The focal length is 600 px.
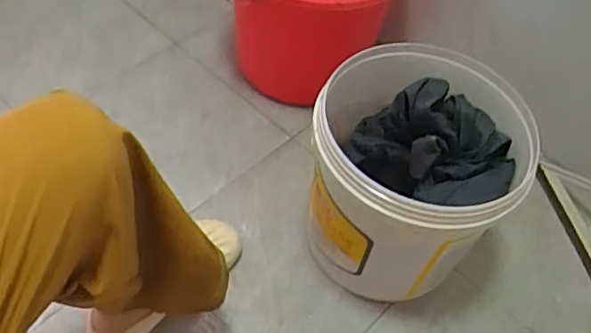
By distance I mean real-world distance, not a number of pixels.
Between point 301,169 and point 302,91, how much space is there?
15.7cm

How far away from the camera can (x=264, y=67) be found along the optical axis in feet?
3.548

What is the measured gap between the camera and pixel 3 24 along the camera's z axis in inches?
48.50

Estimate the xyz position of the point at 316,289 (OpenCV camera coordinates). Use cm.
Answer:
(3.0, 17.7, 86.2)

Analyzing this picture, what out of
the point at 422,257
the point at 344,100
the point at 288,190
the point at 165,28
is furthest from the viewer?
the point at 165,28

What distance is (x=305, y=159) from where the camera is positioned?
3.408 ft

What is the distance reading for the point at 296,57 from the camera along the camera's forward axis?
1.029 m

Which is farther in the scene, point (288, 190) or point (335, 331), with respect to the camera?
point (288, 190)

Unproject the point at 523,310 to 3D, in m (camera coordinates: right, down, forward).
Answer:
(0.341, 0.215, 0.896)

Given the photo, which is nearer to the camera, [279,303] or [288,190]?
[279,303]

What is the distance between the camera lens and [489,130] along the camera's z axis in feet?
2.525

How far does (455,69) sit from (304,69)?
30.6cm

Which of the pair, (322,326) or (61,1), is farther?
(61,1)

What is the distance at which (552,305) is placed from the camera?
90.1cm

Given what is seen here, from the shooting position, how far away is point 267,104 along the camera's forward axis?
1115 mm

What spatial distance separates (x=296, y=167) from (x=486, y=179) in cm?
35.4

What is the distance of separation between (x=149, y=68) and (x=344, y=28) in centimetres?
41.4

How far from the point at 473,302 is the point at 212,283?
0.440 meters

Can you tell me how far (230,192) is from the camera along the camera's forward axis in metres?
0.968

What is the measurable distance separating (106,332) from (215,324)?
144 millimetres

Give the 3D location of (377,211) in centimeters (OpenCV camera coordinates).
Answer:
(9.1, 5.0, 66.2)

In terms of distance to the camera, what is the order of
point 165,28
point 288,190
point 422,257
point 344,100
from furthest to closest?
1. point 165,28
2. point 288,190
3. point 344,100
4. point 422,257

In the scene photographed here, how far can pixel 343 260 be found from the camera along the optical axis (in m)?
0.811
